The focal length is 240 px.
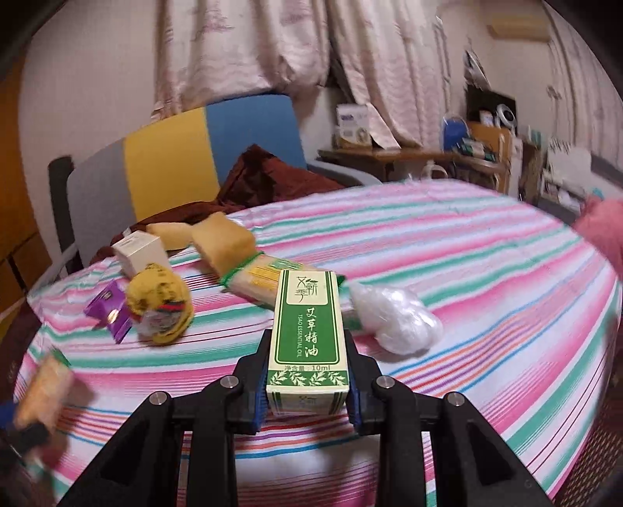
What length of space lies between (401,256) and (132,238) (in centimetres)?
36.2

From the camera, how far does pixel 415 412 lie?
0.191ft

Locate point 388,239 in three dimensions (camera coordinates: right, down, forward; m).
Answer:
(0.104, -0.041, 0.285)

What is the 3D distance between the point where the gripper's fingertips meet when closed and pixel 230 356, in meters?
0.071

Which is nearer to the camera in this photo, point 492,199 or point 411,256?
point 411,256

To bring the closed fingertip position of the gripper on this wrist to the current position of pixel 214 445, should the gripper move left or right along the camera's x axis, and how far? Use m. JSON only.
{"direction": "left", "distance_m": 0.025}

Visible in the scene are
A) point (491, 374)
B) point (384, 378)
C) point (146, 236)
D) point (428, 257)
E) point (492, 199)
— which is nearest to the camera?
point (384, 378)

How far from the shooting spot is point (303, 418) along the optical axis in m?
0.116

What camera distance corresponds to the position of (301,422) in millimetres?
115

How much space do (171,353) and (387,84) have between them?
56.69 inches

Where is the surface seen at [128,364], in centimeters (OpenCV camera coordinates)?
(-15.5, 8.0, 15.4)

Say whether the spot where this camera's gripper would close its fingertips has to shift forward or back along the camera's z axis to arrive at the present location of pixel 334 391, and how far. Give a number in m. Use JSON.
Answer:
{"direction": "back", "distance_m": 0.050}

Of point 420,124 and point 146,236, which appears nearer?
point 146,236

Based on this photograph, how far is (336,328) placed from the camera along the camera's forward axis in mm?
103

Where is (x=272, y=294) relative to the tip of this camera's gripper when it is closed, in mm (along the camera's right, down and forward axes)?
(-29, -18, 68)

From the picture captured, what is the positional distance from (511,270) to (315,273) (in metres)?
0.238

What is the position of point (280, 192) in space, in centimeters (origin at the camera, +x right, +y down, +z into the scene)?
(-7.9, -24.9, 71.7)

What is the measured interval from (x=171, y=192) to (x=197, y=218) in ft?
0.562

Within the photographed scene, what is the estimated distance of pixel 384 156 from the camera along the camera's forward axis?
830 mm

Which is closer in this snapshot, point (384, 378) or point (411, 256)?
point (384, 378)

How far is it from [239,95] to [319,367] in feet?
3.727

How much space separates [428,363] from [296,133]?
1.020m

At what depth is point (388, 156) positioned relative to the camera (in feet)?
2.725

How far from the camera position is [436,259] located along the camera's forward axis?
235 millimetres

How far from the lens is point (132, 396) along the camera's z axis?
0.128 m

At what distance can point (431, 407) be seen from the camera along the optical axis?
65 mm

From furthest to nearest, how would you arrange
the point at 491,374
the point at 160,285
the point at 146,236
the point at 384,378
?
1. the point at 146,236
2. the point at 160,285
3. the point at 491,374
4. the point at 384,378
